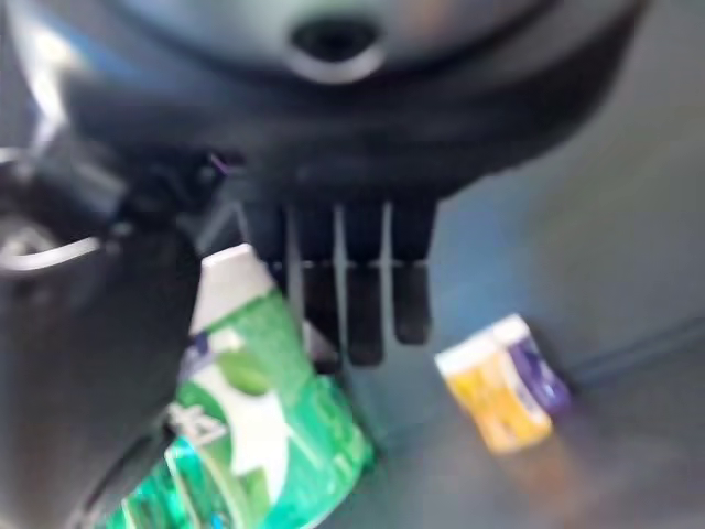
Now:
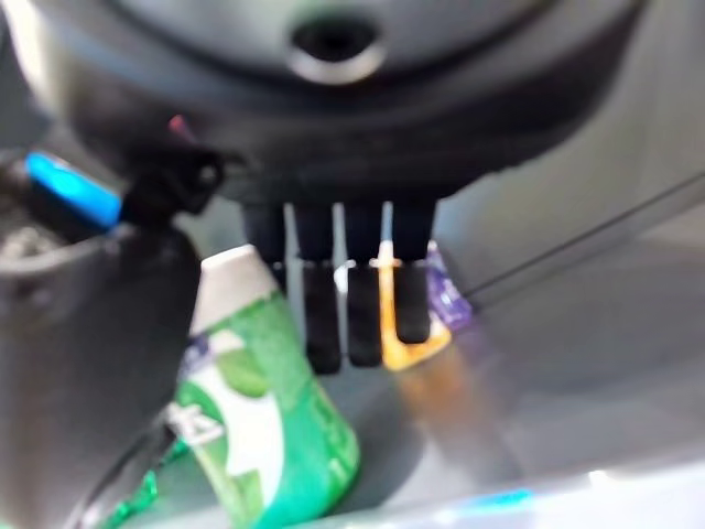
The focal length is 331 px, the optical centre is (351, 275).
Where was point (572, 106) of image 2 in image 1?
on the gripper
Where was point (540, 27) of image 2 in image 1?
on the gripper
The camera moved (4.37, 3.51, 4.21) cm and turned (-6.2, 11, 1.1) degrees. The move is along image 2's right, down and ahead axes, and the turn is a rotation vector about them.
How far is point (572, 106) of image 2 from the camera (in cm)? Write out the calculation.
Same point in image 1: it moves with the camera, so can't triangulate
Estimated depth ≈ 5.2 cm
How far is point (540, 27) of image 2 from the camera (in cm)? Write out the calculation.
Same point in image 1: it moves with the camera, so can't triangulate
Estimated depth ≈ 4.2 cm
